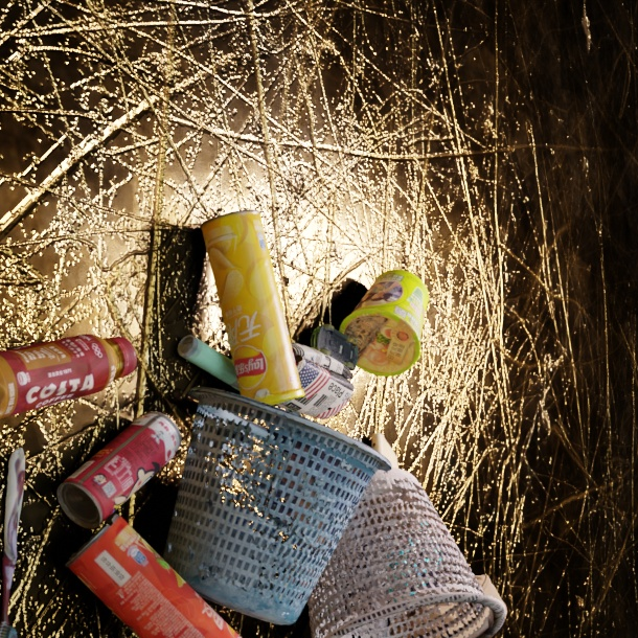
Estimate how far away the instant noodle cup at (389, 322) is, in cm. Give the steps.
Edges: (388, 270), (388, 375)
Real span across the view ≈ 14.3 cm
Span in pixels = 375 - 270 = 105 px
Focal length ≈ 960 px
Distance from the camera = focal length * real span / span in pixels = 960 * 14.3 / 105 = 130.7 cm
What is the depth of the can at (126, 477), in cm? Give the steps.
Edges: (68, 517), (172, 420)
Real span across the view ≈ 13.9 cm
Span in pixels = sqrt((172 - 68)^2 + (517 - 420)^2) = 142 px
Distance from the camera = focal length * real span / span in pixels = 960 * 13.9 / 142 = 94.0 cm
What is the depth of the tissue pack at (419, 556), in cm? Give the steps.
Edges: (430, 504), (427, 595)
Real span across the view ≈ 13.1 cm
Span in pixels = sqrt((430 - 427)^2 + (595 - 504)^2) = 91 px
Distance from the camera = focal length * real span / span in pixels = 960 * 13.1 / 91 = 138.2 cm
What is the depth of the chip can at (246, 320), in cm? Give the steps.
Edges: (229, 213), (274, 405)
Real span across the view ≈ 21.8 cm
Span in pixels = sqrt((274 - 229)^2 + (405 - 213)^2) = 197 px
Distance from the camera = focal length * real span / span in pixels = 960 * 21.8 / 197 = 106.2 cm
